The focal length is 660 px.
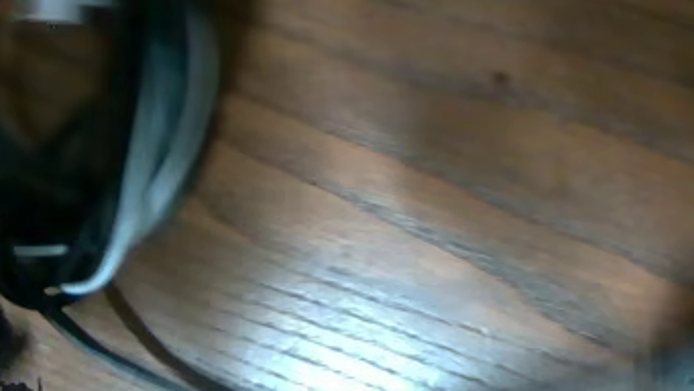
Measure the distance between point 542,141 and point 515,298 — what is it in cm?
3.7

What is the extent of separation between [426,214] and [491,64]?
3.9 cm

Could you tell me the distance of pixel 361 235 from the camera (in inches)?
6.59

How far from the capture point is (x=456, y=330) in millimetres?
161

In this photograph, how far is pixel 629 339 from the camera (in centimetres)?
14.7

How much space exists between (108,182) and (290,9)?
0.225ft

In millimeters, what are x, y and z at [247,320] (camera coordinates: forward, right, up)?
(180, -27, -34)

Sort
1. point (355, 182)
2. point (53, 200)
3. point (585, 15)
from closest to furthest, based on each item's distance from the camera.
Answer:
point (585, 15)
point (355, 182)
point (53, 200)

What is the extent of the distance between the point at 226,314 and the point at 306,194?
41 mm

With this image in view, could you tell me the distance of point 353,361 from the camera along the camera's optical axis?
6.71 inches

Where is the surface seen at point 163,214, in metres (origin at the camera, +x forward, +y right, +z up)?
(0.186, -0.051, -0.005)

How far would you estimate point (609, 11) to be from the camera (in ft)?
0.472

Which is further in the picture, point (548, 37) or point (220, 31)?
point (220, 31)

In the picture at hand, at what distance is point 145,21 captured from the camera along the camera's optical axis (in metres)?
0.169

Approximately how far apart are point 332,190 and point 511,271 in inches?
1.92

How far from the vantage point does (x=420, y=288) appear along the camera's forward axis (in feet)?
0.535

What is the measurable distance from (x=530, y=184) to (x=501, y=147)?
11 mm

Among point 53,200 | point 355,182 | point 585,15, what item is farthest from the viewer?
point 53,200

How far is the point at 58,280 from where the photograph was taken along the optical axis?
186mm

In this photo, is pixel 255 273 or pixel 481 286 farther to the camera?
pixel 255 273

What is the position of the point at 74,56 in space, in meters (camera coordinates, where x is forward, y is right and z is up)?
(0.192, -0.079, 0.040)

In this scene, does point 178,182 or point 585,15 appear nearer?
point 585,15

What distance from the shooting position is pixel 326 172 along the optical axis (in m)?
0.169
